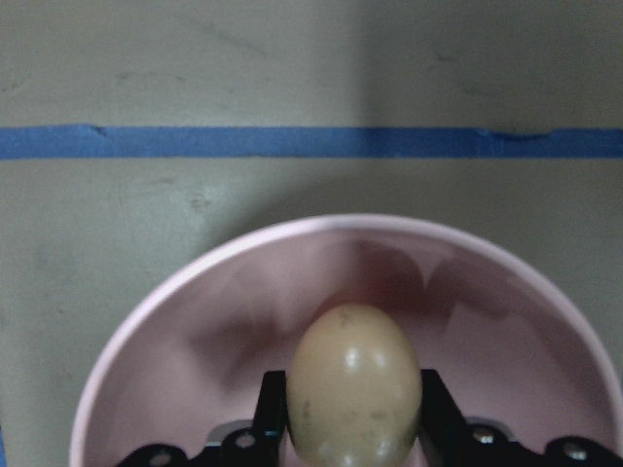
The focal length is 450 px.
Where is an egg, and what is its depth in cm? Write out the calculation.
Position in the image: (353, 386)
Endpoints: (286, 385), (421, 385)
Apparent span = 421 - 286 = 135 px
Real span ≈ 3.8 cm
Depth = focal length × real span / apparent span = 450 × 3.8 / 135 = 12.7 cm
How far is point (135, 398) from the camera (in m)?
0.121
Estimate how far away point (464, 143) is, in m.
0.148
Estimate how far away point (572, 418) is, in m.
0.129
